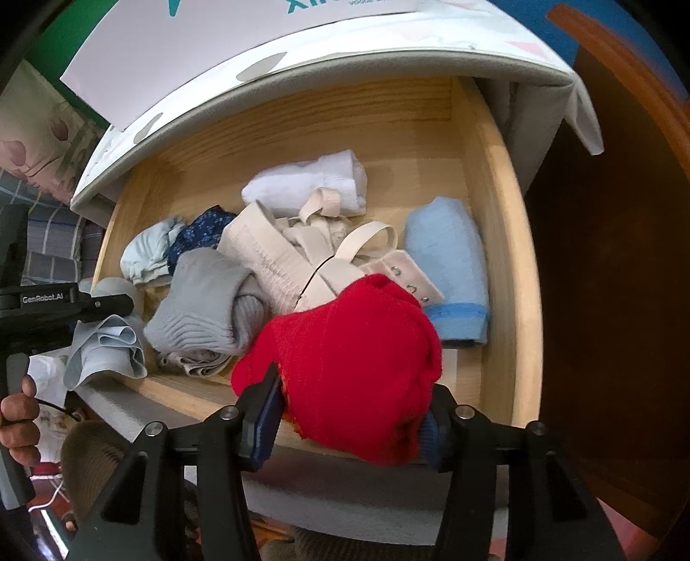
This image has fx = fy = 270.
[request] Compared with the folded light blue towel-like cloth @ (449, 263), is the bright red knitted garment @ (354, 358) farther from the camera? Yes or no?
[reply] No
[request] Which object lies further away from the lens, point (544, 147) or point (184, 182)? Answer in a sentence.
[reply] Measured from the camera, the farther of point (544, 147) and point (184, 182) is point (184, 182).
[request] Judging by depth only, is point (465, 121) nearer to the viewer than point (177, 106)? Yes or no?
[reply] No
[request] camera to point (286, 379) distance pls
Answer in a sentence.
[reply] The camera sees point (286, 379) at a depth of 9.1 cm.
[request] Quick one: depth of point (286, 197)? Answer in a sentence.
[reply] Measured from the camera, point (286, 197) is 17.8 cm away.
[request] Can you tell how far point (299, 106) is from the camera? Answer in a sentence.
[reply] From where the picture was taken, point (299, 106) is about 22.4 cm away.
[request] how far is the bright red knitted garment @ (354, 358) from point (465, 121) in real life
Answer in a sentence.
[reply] Between point (465, 121) and the bright red knitted garment @ (354, 358), the distance is 19.8 cm.
